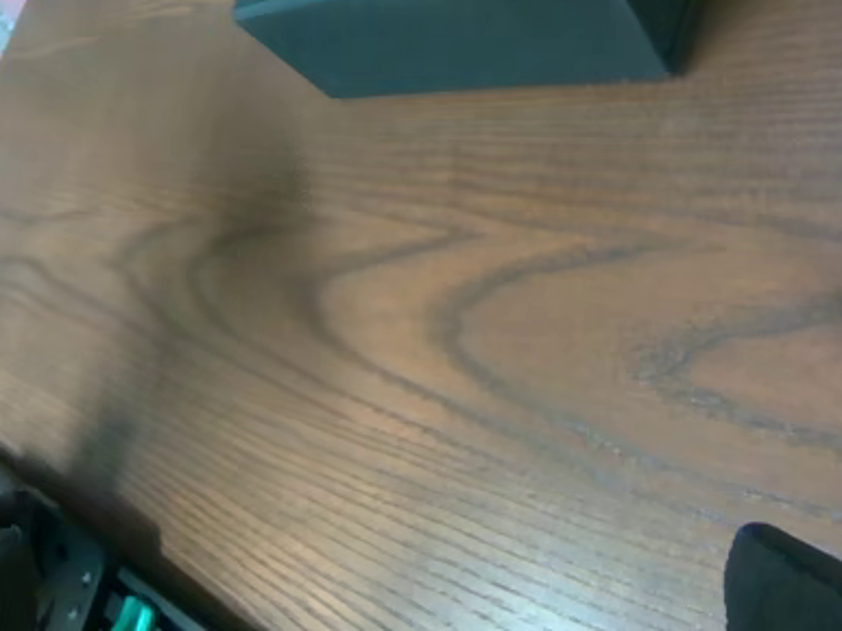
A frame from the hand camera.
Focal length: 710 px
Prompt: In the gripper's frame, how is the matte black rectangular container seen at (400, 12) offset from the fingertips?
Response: 0.010 meters to the right, 0.066 meters up, 0.248 meters forward.

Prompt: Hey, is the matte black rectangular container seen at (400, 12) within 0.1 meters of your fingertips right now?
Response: No.

